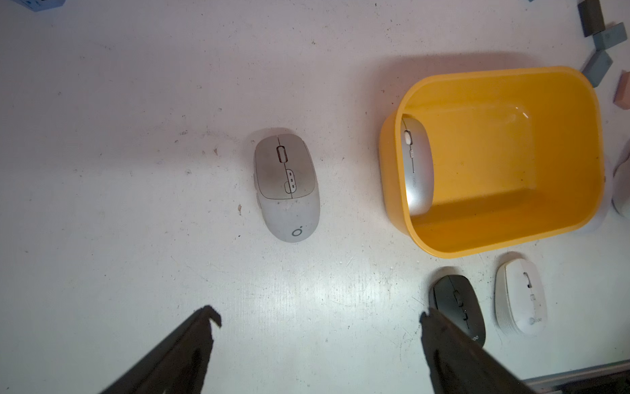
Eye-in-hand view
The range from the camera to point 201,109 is 238 mm.
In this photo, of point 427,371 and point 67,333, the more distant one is point 427,371.
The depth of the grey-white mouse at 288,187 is 220 mm.
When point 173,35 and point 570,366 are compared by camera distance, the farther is point 570,366.
